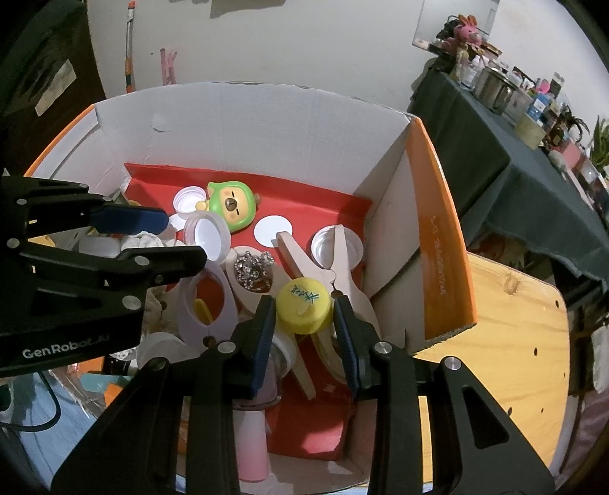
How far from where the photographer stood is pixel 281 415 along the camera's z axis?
0.12 meters

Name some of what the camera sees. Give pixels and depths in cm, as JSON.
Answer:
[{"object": "yellow plastic bottle cap", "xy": [303, 310], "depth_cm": 11.1}]

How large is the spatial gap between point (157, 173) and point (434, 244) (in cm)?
23.9

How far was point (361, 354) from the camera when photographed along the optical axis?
0.240 feet

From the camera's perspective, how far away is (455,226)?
0.07m

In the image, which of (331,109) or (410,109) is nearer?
(331,109)

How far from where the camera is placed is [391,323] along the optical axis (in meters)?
0.12

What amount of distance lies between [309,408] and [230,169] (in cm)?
19.3

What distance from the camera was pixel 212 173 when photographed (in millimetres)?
190

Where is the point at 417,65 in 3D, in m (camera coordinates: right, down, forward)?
(0.460, -0.710, 0.655)

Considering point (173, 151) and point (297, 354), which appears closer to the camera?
point (297, 354)

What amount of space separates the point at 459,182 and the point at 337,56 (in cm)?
69.8

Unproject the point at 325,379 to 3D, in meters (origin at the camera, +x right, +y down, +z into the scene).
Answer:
(0.015, 0.089, 0.134)

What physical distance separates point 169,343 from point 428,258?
0.416 ft

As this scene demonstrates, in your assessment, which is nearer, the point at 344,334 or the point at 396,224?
the point at 344,334

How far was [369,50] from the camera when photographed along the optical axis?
0.66m

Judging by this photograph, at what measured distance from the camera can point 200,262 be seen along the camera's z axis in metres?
0.12

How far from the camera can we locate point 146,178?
0.20 meters
